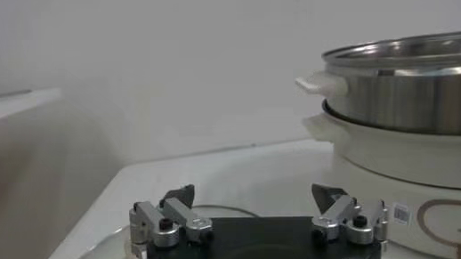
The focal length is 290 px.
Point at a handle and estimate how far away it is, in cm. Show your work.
Pixel: (326, 84)
Edges: (297, 84), (346, 84)
Size in the image = 346 - 297 = 49 px
True size ≈ 6.0 cm
Distance = focal length * true size / size in the image = 290 * 6.0 / 49 = 35.5 cm
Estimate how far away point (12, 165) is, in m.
0.705
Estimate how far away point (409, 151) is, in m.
0.289
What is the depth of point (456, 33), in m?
0.446
